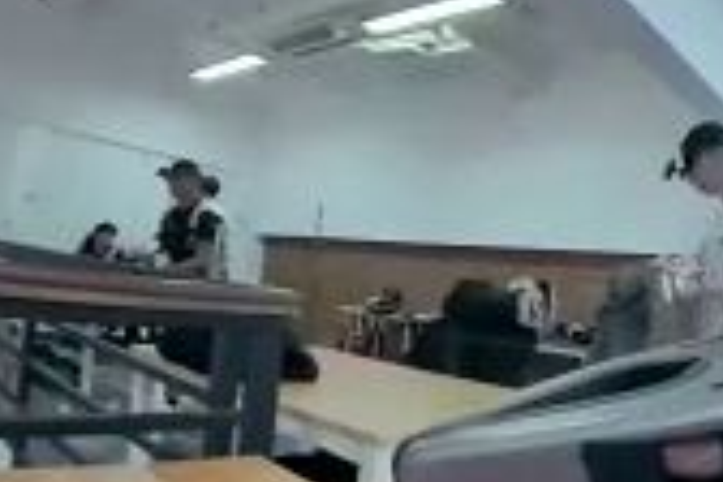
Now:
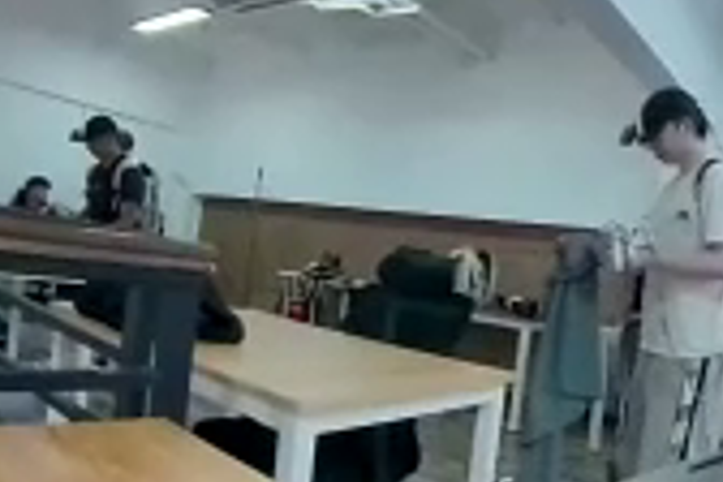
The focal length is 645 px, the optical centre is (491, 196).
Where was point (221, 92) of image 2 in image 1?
[280, 136]
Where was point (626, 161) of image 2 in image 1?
[670, 193]
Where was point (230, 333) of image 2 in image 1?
[305, 371]
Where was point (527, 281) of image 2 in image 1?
[586, 310]
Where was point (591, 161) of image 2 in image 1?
[644, 189]
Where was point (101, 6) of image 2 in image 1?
[161, 56]
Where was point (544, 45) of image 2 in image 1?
[594, 76]
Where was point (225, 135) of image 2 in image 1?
[286, 177]
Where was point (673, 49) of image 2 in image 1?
out of view
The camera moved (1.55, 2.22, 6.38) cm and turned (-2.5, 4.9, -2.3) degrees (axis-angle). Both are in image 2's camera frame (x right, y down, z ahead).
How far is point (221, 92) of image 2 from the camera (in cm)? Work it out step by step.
In image 1: (280, 136)
Lens distortion: too large to triangulate
Depth by eye ≈ 557.0 cm
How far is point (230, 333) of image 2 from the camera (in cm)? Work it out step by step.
In image 1: (305, 371)
Lens distortion: too large to triangulate
Depth by eye ≈ 155.2 cm
